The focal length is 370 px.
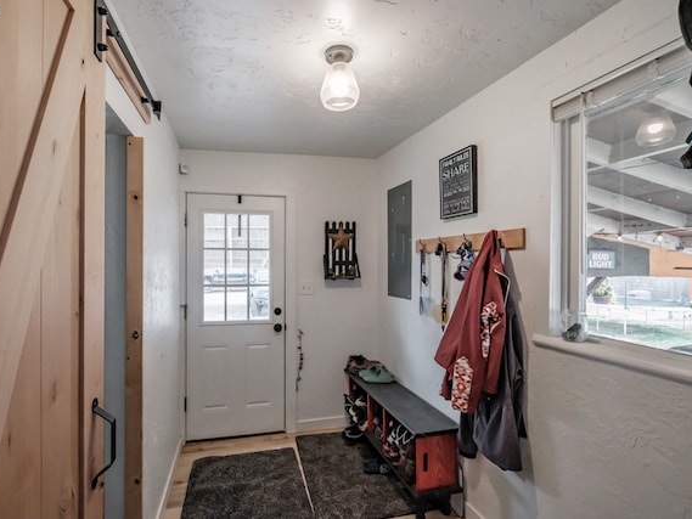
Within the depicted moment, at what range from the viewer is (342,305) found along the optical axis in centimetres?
324

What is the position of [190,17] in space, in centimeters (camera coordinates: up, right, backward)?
(88, -57, -134)

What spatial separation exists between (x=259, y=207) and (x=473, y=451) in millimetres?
2277

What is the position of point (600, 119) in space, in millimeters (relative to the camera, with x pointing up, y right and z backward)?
(558, 1012, -1530)

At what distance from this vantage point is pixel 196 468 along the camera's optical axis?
2528 millimetres

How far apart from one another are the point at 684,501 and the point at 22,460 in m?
1.71

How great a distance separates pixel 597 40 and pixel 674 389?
1.22m

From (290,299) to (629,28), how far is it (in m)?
2.56

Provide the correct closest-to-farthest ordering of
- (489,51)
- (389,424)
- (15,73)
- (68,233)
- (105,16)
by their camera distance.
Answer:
(15,73) < (68,233) < (105,16) < (489,51) < (389,424)

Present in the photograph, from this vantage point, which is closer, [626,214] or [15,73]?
[15,73]

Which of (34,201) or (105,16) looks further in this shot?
(105,16)

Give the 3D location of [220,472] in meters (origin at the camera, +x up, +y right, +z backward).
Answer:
(-1.44, -0.85, -2.50)

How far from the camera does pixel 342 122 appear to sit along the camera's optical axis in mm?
2419

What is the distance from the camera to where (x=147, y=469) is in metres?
1.79

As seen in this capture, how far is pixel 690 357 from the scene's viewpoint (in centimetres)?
123

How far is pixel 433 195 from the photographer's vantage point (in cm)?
246

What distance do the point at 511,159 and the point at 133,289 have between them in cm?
186

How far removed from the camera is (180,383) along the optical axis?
2874 mm

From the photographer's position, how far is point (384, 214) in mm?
3157

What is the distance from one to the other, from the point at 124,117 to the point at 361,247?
84.1 inches

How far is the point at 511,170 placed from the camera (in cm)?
181

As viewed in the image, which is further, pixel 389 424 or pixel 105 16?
pixel 389 424

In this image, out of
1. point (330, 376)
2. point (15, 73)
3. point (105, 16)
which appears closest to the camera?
point (15, 73)
